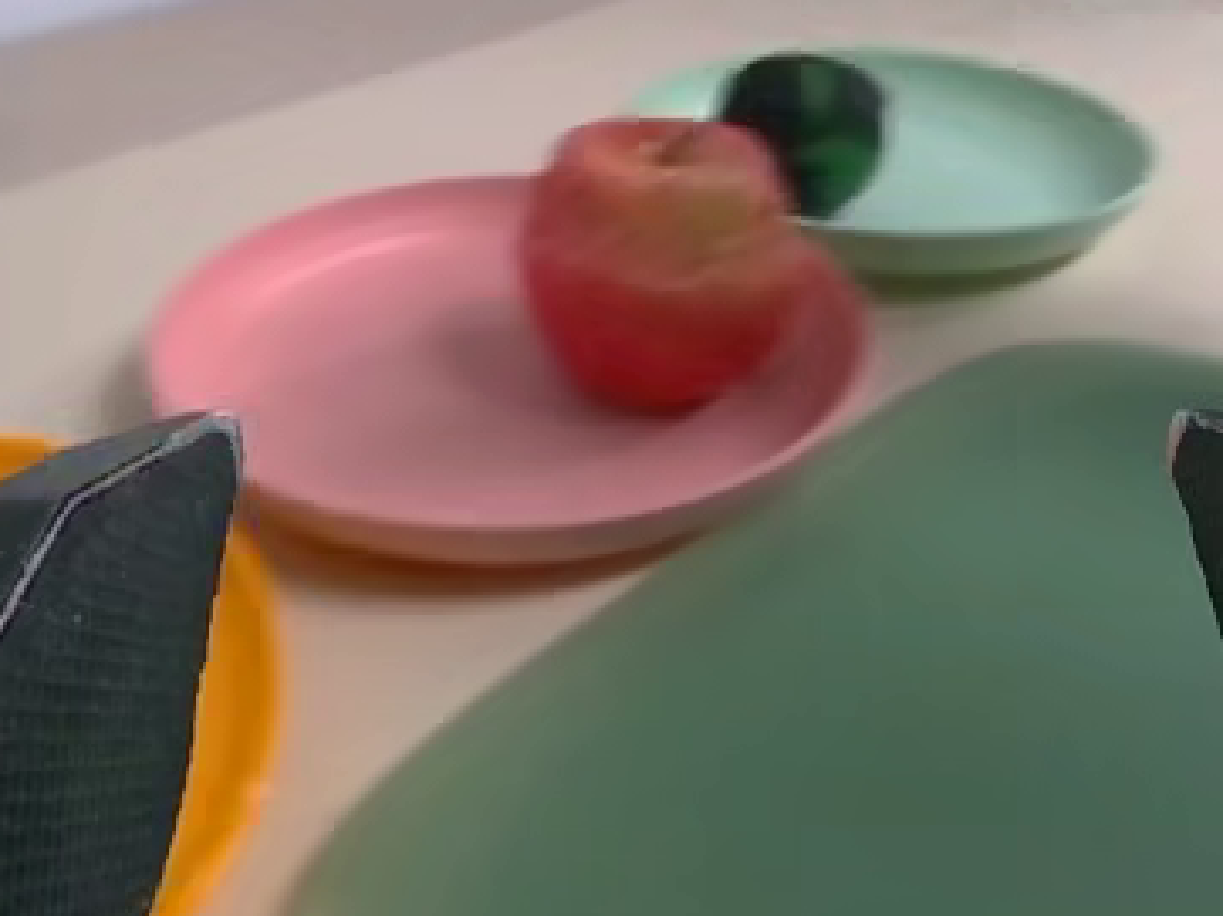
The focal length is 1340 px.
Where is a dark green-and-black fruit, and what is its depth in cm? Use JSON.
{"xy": [805, 126], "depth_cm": 44.0}
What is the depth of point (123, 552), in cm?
8.0
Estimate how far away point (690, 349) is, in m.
0.336
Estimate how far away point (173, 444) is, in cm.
8.7
